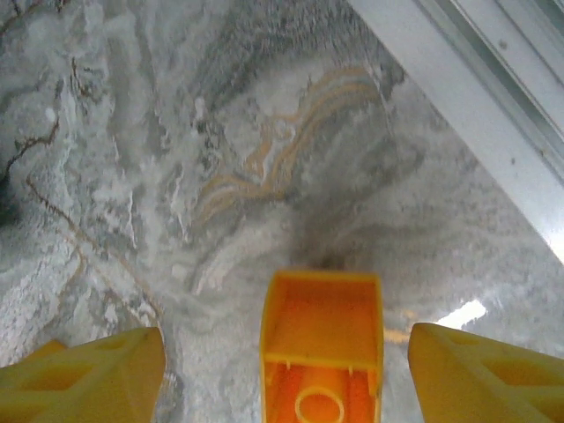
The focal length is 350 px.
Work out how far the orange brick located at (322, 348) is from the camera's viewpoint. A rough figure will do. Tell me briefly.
The camera is separated from the orange brick located at (322, 348) by 9 cm.
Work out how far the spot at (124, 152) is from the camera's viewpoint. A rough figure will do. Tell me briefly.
The camera is separated from the spot at (124, 152) by 13 cm.
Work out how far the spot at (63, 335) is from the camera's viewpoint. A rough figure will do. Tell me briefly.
The camera is separated from the spot at (63, 335) by 16 cm.
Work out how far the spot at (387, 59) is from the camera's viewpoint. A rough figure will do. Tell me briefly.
The camera is separated from the spot at (387, 59) by 11 cm.
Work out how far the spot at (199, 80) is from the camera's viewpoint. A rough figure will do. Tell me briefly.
The camera is separated from the spot at (199, 80) by 12 cm.
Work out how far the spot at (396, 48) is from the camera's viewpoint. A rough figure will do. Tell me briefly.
The camera is separated from the spot at (396, 48) by 11 cm.
